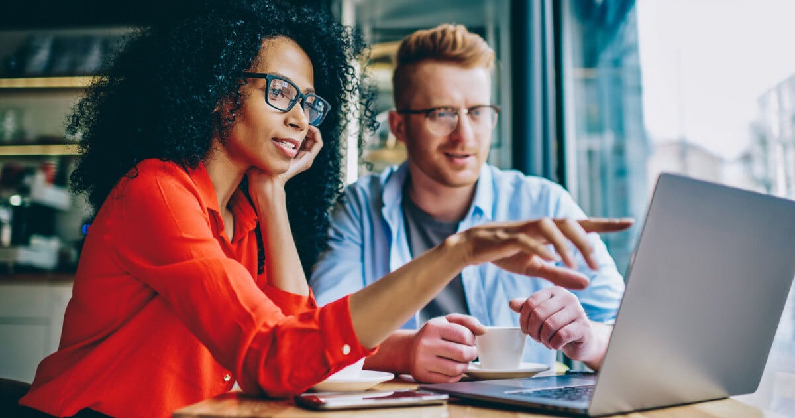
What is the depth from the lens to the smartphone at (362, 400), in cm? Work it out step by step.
Edges: (294, 402), (448, 398)
Physical span across the line of sight ~ 18.7 cm
Span in pixels = sqrt((448 - 294)**2 + (402 - 398)**2) = 154 px
Focal length ~ 600 px
Distance from the camera = focal length * physical span / span in pixels = 600 * 18.7 / 154 = 72.9 cm
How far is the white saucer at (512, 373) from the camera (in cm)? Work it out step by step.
Edges: (465, 371), (547, 371)
Physical span across the line of sight ~ 13.6 cm
Span in pixels = 547 - 465 = 82 px
Distance from the camera = focal length * physical span / span in pixels = 600 * 13.6 / 82 = 99.5 cm
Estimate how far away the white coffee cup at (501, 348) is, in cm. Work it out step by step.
Edges: (475, 344), (525, 344)
Physical span across the line of sight ~ 8.4 cm
Span in pixels = 525 - 475 = 50 px
Distance from the camera = focal length * physical span / span in pixels = 600 * 8.4 / 50 = 100.8 cm
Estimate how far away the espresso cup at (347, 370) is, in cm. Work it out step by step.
Edges: (329, 377), (364, 360)
Physical span across the line of sight ~ 5.6 cm
Span in pixels = sqrt((364 - 329)**2 + (377 - 360)**2) = 39 px
Distance from the camera = focal length * physical span / span in pixels = 600 * 5.6 / 39 = 86.2 cm
